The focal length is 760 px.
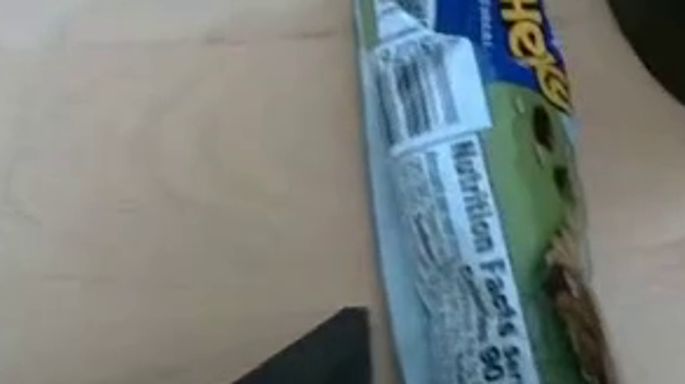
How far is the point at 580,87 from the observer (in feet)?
0.49

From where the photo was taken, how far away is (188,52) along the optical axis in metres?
0.12

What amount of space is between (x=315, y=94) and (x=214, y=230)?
0.093 ft

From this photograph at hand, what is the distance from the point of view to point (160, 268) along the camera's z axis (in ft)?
0.38

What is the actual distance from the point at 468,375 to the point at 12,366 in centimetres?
6.0

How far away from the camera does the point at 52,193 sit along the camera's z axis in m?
0.11

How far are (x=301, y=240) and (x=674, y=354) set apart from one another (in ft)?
0.26

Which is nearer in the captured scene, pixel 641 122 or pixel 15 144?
pixel 15 144

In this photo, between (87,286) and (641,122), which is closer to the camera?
(87,286)

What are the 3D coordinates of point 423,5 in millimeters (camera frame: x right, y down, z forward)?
(13, -30, 121)

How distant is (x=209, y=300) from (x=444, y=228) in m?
0.04

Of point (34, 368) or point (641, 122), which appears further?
point (641, 122)

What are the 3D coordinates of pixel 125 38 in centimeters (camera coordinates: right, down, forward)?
(-3.2, -2.3, 12.1)

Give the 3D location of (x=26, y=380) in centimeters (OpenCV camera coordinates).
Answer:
(-4.0, 2.5, 10.6)

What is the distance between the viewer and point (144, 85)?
12.0cm

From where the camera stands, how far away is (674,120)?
15.6 cm

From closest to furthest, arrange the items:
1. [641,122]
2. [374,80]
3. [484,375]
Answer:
[484,375] → [374,80] → [641,122]

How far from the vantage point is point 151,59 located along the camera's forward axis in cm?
12.2

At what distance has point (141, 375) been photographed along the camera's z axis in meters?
0.11

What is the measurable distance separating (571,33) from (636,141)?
0.03 meters

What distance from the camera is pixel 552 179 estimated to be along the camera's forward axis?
115 mm

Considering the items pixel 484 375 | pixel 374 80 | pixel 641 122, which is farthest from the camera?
pixel 641 122

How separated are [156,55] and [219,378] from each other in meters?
0.05
